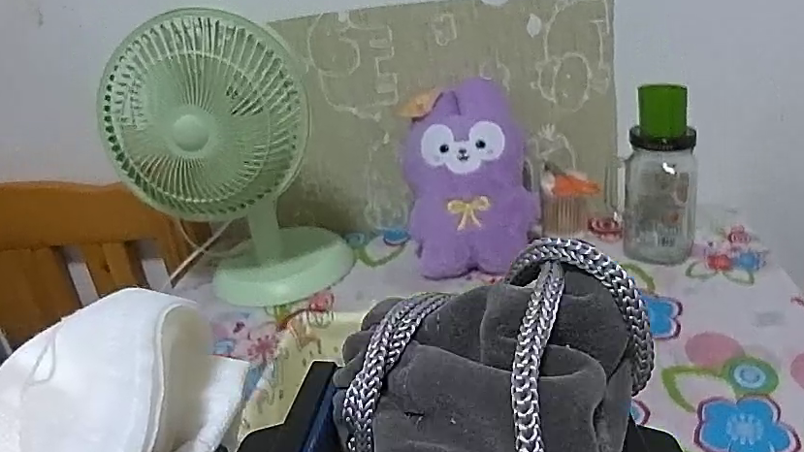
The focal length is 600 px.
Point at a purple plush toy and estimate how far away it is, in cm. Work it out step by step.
Location: (469, 182)
Edges: (407, 184), (524, 173)
Size in pixels = sqrt((524 - 407)^2 + (184 - 173)^2) = 118 px
Physical size: about 12.8 cm
Depth = focal length * physical size / size in pixels = 600 * 12.8 / 118 = 65.1 cm
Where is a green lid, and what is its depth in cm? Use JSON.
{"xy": [662, 111], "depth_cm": 56.5}
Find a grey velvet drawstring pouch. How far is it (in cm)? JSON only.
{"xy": [494, 427], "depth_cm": 7.9}
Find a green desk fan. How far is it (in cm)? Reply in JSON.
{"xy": [212, 163], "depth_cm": 51.7}
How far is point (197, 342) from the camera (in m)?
0.124
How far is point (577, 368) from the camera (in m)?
0.083
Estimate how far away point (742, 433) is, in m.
0.379
